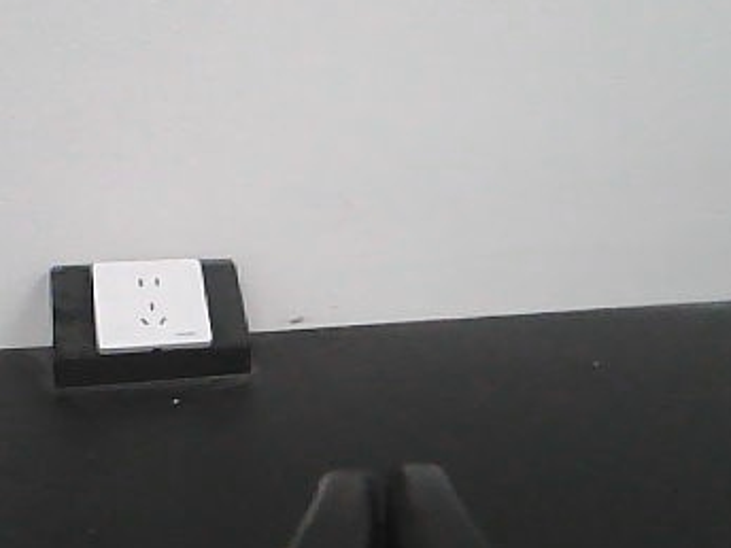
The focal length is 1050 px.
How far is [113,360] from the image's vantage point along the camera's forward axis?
2.529 ft

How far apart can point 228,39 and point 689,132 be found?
1.401ft

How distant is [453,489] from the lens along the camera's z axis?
650mm

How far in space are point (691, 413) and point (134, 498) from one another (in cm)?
40.5

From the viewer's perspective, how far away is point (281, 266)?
0.885 metres

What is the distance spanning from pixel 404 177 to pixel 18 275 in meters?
0.321

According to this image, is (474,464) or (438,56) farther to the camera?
(438,56)

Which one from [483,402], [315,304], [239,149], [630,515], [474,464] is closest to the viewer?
[630,515]

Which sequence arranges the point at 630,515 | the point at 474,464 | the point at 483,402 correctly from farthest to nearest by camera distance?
the point at 483,402 → the point at 474,464 → the point at 630,515

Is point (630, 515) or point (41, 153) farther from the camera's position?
point (41, 153)

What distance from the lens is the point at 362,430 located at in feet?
2.377

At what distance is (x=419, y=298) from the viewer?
931 mm

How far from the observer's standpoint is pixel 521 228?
93.7 centimetres

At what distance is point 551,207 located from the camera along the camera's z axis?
93.9 cm

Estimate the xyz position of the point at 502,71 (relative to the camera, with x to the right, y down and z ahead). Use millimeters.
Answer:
(115, -170, 880)

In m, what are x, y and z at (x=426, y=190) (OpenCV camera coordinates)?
(0.052, -0.072, 0.899)

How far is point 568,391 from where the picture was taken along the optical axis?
79.8cm

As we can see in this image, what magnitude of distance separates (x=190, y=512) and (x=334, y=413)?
0.534 ft

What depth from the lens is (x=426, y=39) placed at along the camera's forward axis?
2.796 feet

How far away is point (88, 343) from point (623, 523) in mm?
399

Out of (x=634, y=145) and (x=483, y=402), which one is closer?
(x=483, y=402)

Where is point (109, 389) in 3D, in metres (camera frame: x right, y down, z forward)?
(-0.186, 0.084, 0.769)

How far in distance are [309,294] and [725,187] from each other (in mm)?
407
